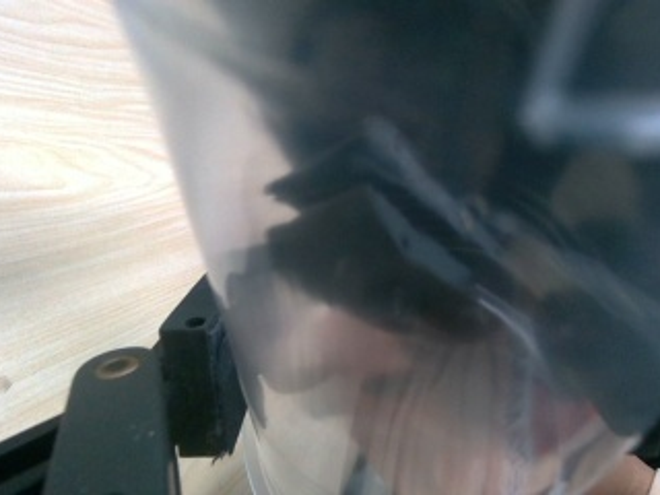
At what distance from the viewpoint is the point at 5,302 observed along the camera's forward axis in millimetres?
186

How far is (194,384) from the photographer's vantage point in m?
0.07

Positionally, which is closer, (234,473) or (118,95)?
(234,473)

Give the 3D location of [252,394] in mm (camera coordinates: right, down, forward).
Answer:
(-14, 26, 80)

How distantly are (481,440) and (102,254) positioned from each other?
221 mm

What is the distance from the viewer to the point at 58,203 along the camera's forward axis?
235 mm

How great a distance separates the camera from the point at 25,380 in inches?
6.91

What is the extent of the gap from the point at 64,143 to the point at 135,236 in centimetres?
6.5

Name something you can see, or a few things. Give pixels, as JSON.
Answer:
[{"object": "clear cup", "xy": [260, 310]}]

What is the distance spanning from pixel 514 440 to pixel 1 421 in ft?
0.57

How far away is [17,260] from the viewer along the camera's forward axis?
200 mm

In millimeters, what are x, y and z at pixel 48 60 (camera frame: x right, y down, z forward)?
(-176, -117, 291)

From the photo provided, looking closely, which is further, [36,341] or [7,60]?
[7,60]

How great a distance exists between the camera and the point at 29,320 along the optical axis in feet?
0.62

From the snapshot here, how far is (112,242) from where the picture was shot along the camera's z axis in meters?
0.25

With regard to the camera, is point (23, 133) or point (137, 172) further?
point (137, 172)

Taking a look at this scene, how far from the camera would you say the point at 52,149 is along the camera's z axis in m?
0.25

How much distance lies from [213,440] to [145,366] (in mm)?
17
